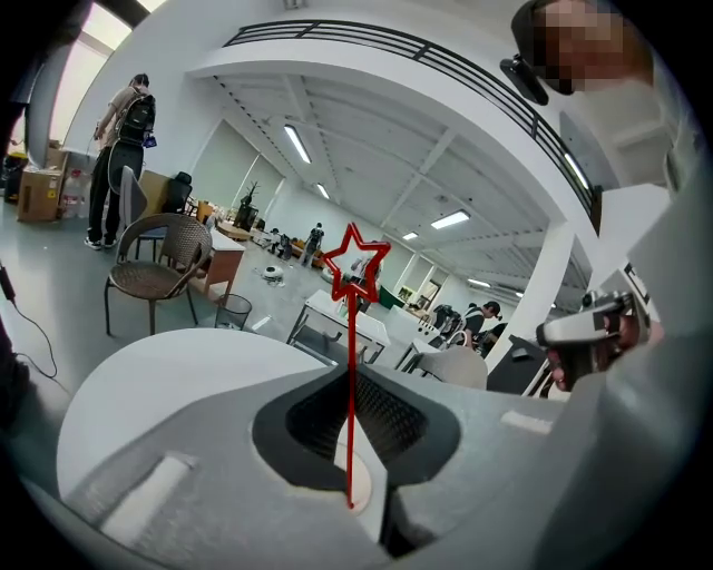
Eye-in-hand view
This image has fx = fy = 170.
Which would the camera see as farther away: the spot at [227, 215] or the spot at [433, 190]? the spot at [227, 215]
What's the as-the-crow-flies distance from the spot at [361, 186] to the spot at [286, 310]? 3.53 m
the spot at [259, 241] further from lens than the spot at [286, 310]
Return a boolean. true
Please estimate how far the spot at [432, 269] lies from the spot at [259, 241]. 5.37 m
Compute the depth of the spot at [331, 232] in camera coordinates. 5.03 m
